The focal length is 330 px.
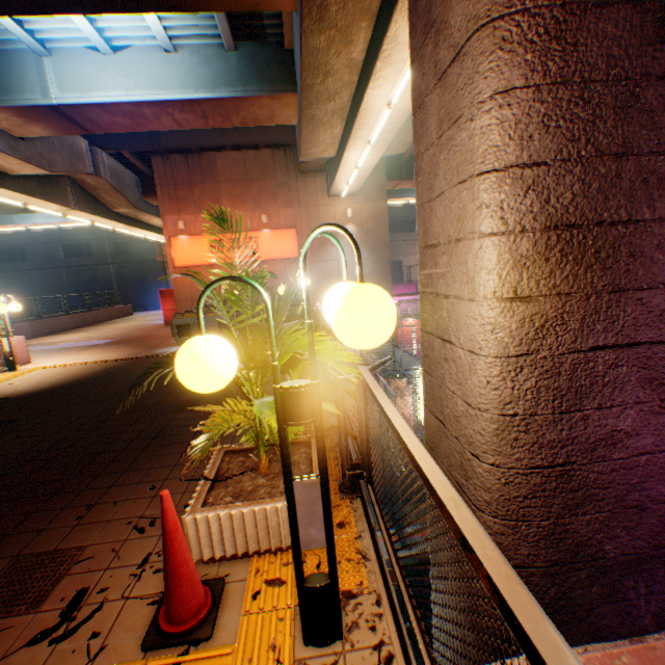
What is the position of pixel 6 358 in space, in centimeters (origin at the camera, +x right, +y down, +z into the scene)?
(-997, 81, 1018)

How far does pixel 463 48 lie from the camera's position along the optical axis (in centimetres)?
208

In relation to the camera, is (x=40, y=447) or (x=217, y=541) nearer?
(x=217, y=541)

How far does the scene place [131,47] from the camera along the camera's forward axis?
32.0 ft

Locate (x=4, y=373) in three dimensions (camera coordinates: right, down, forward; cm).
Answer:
(-970, 121, 984)

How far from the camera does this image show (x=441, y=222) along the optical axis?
265cm

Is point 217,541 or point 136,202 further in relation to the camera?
point 136,202

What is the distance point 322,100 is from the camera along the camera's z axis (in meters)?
9.20

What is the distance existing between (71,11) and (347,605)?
10733mm

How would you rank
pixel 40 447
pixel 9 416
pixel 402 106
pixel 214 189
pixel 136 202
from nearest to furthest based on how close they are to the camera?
pixel 40 447 → pixel 9 416 → pixel 402 106 → pixel 214 189 → pixel 136 202

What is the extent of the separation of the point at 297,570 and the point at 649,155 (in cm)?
318

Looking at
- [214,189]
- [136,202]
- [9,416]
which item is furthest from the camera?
[136,202]

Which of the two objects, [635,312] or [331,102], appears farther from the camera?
[331,102]

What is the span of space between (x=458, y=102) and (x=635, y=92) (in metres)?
0.97

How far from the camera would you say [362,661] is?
180cm

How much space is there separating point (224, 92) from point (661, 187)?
1167 cm

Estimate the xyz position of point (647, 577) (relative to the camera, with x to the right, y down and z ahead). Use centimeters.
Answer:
(241, 187, 254)

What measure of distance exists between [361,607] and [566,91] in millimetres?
3319

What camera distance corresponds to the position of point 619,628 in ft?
8.52

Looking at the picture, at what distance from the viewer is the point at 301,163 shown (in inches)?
672

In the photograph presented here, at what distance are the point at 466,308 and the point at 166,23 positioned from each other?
39.3 feet

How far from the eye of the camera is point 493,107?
1969 millimetres

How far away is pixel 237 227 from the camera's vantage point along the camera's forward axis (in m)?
2.50
